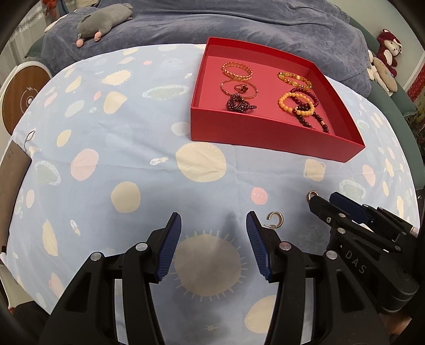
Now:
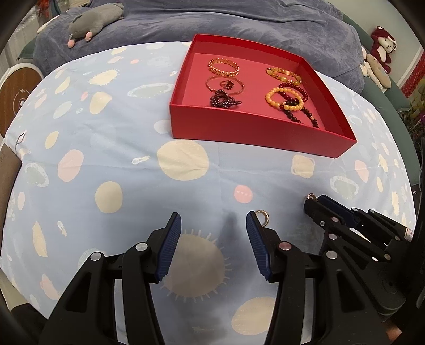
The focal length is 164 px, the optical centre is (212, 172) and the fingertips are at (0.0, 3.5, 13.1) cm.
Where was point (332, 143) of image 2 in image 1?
[341, 148]
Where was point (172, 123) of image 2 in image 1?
[191, 126]
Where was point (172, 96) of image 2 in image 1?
[193, 99]
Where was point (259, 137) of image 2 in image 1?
[273, 141]
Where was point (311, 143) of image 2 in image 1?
[322, 147]
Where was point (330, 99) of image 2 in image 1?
[339, 103]
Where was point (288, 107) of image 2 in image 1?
[300, 112]
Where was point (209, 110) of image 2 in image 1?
[226, 114]
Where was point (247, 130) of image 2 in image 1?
[264, 135]
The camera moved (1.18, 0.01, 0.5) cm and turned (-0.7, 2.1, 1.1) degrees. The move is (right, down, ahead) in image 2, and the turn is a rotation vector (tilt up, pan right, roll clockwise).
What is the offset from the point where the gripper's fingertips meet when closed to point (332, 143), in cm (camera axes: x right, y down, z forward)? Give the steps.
Match in image 1: (341, 148)
Lens distortion: too large to triangulate
Estimated depth ≈ 16.8 cm
Right of the camera ≈ 15.5 cm
Down from the camera ≈ -3.7 cm
Offset = (right, down, depth) - fingertips = (15.5, -3.7, 16.8) - (0.0, 3.5, 13.1) = (15.5, -7.2, 3.7) cm
Between the fingers? no
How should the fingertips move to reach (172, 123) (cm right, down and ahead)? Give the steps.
Match in image 1: (191, 126)
Lens distortion: too large to triangulate
Estimated depth ≈ 15.4 cm
Right of the camera ≈ -4.0 cm
Down from the camera ≈ -4.9 cm
Offset = (right, down, depth) - fingertips = (-4.0, -4.9, 15.4) - (0.0, 3.5, 13.1) = (-4.0, -8.4, 2.3) cm
Between the fingers? no
